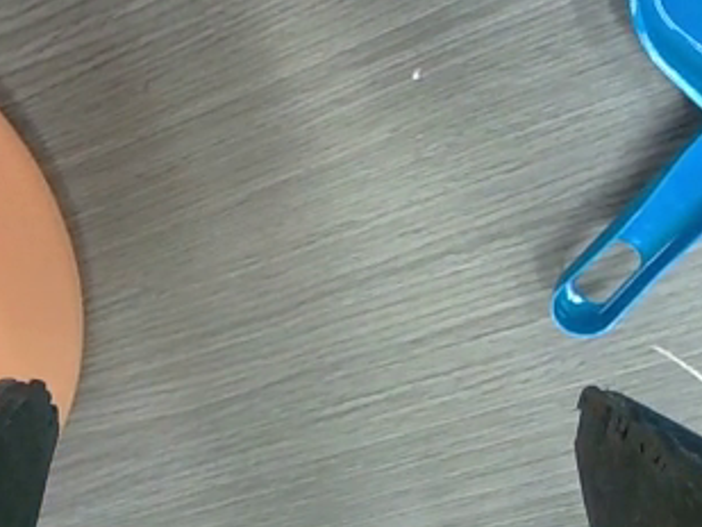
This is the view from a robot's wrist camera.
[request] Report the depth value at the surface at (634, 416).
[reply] Roughly 124 mm.
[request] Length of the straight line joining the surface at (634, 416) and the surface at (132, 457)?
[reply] Around 251 mm.
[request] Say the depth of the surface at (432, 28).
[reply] It's 261 mm away.
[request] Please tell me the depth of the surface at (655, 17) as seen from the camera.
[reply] About 243 mm from the camera.
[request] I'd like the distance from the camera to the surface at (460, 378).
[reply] I'd estimate 300 mm.
